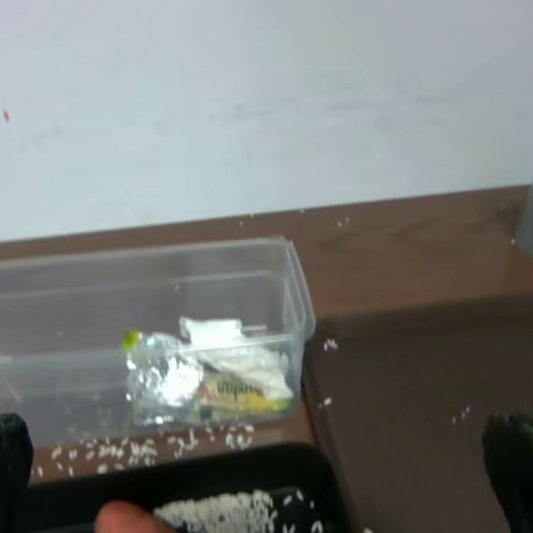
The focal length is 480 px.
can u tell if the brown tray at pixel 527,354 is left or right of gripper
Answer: That's right.
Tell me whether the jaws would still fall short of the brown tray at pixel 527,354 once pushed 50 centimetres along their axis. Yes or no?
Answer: no
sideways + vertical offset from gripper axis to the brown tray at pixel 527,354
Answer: It's 24.2 centimetres to the right and 18.8 centimetres down in the gripper's frame.
